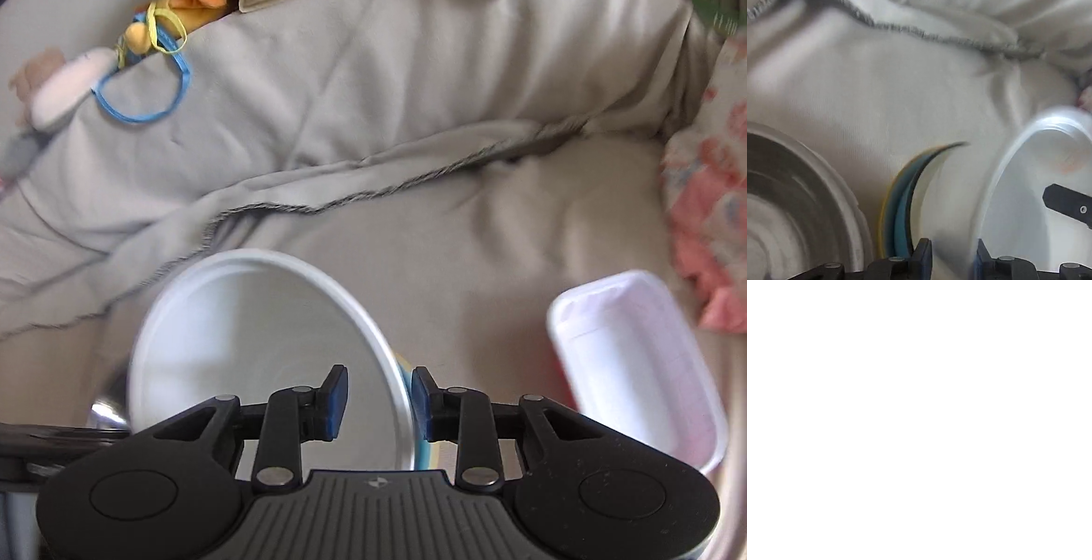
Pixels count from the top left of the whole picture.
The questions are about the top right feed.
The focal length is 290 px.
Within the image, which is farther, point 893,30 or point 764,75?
point 893,30

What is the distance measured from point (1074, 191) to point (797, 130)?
22.7 cm

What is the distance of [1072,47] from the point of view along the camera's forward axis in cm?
61.5

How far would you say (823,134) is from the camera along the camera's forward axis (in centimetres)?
26.2

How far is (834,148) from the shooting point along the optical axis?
26.0cm

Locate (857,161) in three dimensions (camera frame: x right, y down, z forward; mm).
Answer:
(-57, 19, 265)

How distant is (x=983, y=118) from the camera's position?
0.38 meters

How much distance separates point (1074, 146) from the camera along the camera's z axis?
146 mm

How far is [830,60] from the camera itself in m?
0.31

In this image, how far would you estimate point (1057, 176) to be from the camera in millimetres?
154

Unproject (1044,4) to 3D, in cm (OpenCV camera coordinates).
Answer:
(23.7, -27.6, 49.7)

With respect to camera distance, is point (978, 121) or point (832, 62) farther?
point (978, 121)

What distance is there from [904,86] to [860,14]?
0.385 ft

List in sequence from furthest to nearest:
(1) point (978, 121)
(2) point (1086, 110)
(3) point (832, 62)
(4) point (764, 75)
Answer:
(2) point (1086, 110), (1) point (978, 121), (3) point (832, 62), (4) point (764, 75)

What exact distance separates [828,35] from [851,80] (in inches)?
2.78

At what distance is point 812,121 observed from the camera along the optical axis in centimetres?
26.2

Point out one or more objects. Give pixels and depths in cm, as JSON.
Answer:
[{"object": "white bowl", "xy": [1017, 210], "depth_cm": 15.3}]

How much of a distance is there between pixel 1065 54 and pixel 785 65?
2.020 feet
